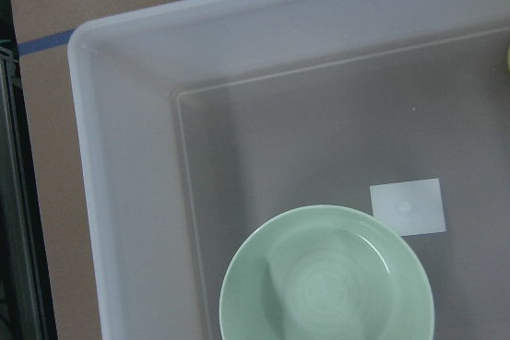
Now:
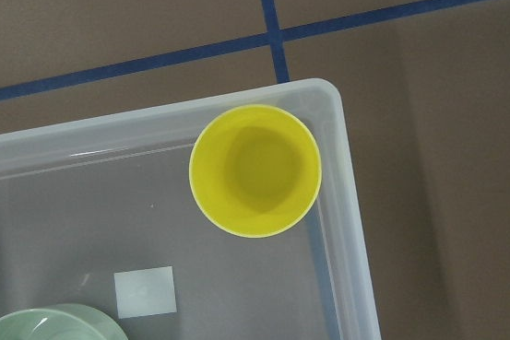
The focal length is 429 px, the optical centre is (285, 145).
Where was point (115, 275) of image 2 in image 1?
[371, 187]
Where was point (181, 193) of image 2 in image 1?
[446, 94]
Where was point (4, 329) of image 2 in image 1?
[253, 242]
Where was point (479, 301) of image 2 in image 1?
out of view
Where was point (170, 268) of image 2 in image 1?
[436, 181]
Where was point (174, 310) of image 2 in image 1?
[443, 229]
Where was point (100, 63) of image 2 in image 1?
out of view
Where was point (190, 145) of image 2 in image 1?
[455, 38]
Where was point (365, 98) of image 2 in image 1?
out of view
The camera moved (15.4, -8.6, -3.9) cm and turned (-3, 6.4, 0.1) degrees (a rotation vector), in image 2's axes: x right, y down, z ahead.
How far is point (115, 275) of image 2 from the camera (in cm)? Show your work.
Match in image 1: (371, 187)
Lens distortion: small
Corrected for the turn = (371, 187) rotated by (3, -6.4, -0.1) degrees = (322, 164)
Parallax in x = 322 − 115 = 207 px
Pixels from centre = 322 − 285 = 37 px
Depth = (focal length × move right − pixels from centre × move ahead) / parallax = (429 × 15.4 − 37 × (-3.9)) / 207 = (6606.6 − (-144.3)) / 207 = 6750.9 / 207 = 32.6 cm
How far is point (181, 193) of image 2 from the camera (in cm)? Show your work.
Match in image 1: (446, 94)
Lens distortion: small
Corrected for the turn = (446, 94) rotated by (3, -6.4, -0.1) degrees = (394, 73)
Parallax in x = 394 − 181 = 213 px
Pixels from centre = 394 − 285 = 109 px
Depth = (focal length × move right − pixels from centre × move ahead) / parallax = (429 × 15.4 − 109 × (-3.9)) / 213 = (6606.6 − (-425.1)) / 213 = 7031.7 / 213 = 33.0 cm
